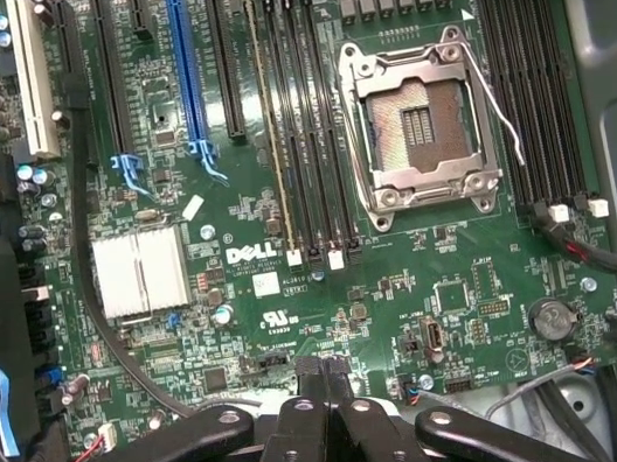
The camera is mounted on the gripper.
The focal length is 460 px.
The estimated depth of point (381, 142) from the camera is 246 mm.
The distance of point (392, 154) from point (364, 232) is about 44 mm.
Along the camera's viewing axis, point (392, 154) is 246 mm out.
By my estimate, point (521, 420) is 265 mm from the camera.
Point (364, 232) is at a depth of 248 mm.
In camera coordinates, point (355, 131) has a depth of 247 mm.
From the lens, point (410, 396) is about 230 mm away.
Point (381, 142) and point (410, 396) are 131 mm apart.
